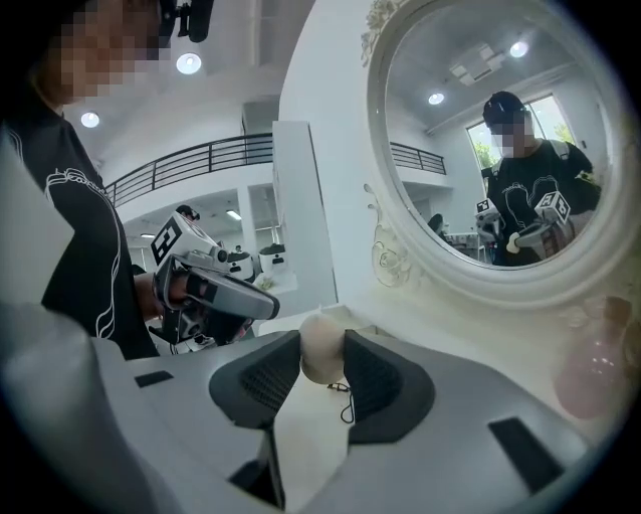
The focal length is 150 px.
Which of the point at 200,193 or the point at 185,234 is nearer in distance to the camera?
the point at 185,234

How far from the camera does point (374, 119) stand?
31.5cm

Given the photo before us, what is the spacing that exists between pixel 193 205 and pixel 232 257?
216.9 centimetres

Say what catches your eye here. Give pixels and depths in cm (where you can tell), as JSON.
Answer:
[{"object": "pale sponge", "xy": [323, 350], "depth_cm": 9.8}, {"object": "curler", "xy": [348, 414]}]

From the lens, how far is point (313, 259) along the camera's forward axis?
965mm

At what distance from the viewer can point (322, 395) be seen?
0.220 m

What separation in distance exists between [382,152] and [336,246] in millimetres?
589

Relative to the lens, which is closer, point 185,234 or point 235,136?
point 185,234

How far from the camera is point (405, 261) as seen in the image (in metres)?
0.342

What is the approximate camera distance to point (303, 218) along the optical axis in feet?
3.048

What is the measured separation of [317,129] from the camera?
75.9cm

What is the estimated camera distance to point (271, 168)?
2.851 meters

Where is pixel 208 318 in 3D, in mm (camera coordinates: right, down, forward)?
(-151, 83, 170)

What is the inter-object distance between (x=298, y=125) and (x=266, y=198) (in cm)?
282.0

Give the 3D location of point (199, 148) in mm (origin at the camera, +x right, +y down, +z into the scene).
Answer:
(-2748, -2469, 2453)

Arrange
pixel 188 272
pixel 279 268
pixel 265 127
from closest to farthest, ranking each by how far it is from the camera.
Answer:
pixel 188 272
pixel 279 268
pixel 265 127

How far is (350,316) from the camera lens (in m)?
0.457

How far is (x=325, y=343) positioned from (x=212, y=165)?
4.023 meters
